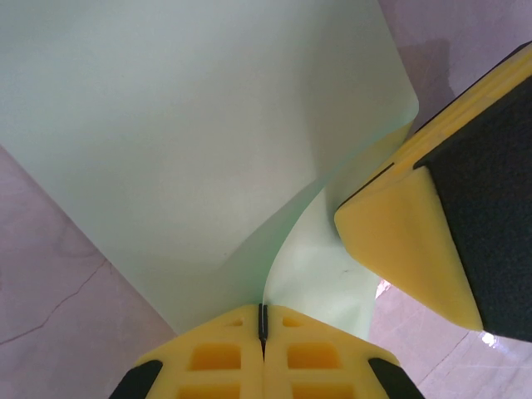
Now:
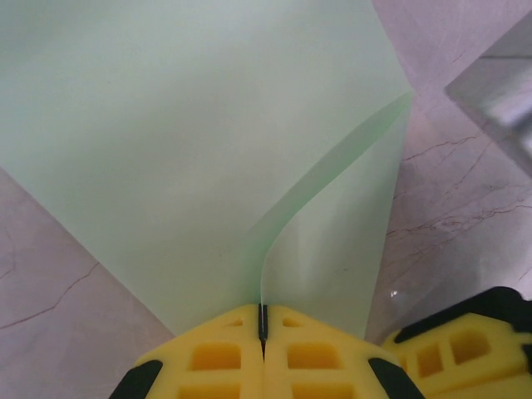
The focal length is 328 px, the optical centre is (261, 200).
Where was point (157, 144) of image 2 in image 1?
[146, 160]
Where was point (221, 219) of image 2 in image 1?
[212, 234]
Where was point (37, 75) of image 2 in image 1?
[22, 93]
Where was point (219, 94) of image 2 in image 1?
[208, 108]
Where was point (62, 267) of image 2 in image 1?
[50, 285]
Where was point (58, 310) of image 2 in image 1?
[46, 329]
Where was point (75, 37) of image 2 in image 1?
[60, 54]
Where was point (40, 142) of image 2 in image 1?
[25, 161]
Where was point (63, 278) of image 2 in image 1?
[51, 296]
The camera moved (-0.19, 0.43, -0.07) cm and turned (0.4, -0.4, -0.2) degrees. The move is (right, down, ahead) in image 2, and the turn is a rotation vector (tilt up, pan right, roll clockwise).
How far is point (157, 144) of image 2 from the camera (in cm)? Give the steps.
Same point in image 1: (146, 160)
Lens distortion: small
Corrected for the turn = (146, 160) rotated by (-0.4, 0.4, 0.2) degrees = (149, 162)
Parallax in y = 162 - 144 = 18 px
Pixels from centre = 162 - 200 = -38 px
Depth = (focal length * move down - pixels from centre * move ahead) / parallax = (328 * 0.43 - (-38) * (-0.07)) / 18 = (141.04 - 2.66) / 18 = 138.38 / 18 = 7.7 cm
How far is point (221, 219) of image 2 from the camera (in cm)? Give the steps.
Same point in image 1: (212, 234)
Lens distortion: small
Corrected for the turn = (212, 234) rotated by (-0.4, 0.4, 0.2) degrees = (214, 236)
Parallax in y = 236 - 219 = 17 px
Pixels from centre = 236 - 200 = 36 px
Depth = (focal length * move down - pixels from centre * move ahead) / parallax = (328 * 0.43 - 36 * (-0.07)) / 17 = (141.04 - (-2.52)) / 17 = 143.56 / 17 = 8.4 cm
